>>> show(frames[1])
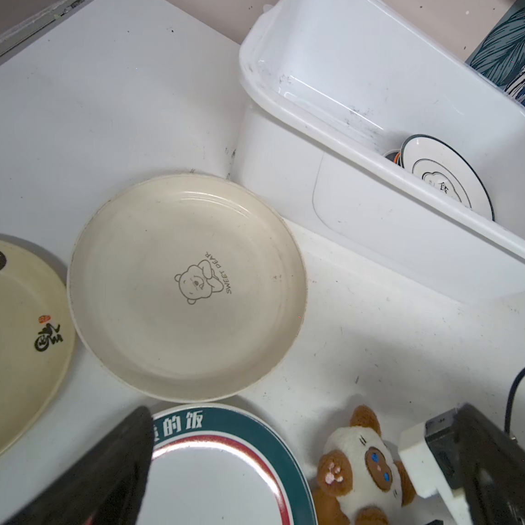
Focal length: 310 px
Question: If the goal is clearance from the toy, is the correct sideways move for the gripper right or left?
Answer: Left

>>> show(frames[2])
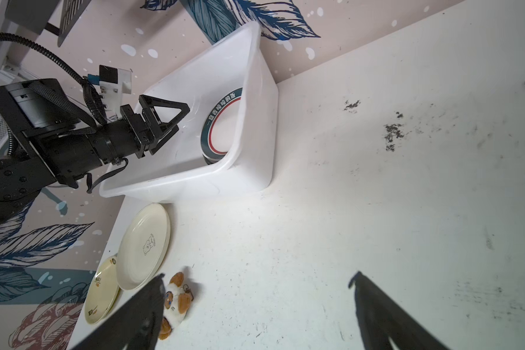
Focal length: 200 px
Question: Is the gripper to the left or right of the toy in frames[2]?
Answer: Right

